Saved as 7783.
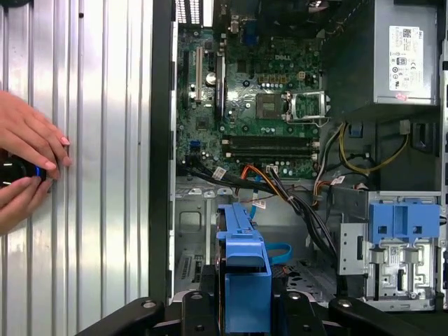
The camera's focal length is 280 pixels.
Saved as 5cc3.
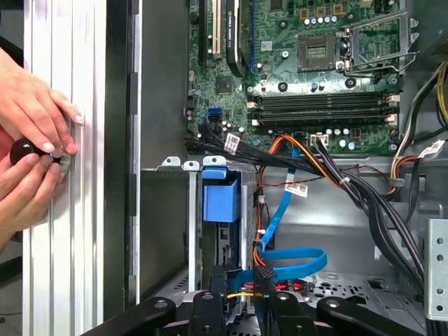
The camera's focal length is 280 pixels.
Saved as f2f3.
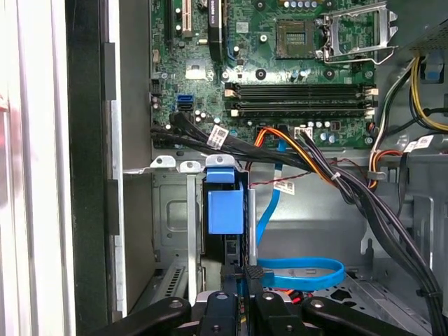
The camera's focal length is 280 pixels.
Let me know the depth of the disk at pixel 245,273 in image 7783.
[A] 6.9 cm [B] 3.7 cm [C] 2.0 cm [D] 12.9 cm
D

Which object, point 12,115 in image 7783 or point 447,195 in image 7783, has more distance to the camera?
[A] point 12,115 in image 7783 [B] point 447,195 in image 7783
A

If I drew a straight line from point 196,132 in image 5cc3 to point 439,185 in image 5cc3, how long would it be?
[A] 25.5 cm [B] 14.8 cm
A

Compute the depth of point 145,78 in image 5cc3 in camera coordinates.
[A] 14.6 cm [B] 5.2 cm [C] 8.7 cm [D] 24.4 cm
D

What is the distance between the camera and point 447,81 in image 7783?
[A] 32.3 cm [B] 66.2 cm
A

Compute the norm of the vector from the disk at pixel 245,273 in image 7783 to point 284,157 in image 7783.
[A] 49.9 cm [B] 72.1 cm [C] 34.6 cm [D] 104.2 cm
C

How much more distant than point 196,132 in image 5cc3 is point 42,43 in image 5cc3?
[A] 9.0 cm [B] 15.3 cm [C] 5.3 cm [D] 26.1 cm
A

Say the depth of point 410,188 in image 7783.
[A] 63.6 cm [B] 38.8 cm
B

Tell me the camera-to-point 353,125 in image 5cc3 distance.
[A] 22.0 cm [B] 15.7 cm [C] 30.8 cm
C

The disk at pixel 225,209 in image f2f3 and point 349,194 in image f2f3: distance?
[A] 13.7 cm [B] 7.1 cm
A

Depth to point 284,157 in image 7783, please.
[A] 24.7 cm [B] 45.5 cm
B

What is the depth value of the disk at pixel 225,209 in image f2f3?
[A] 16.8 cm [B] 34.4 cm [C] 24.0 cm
A

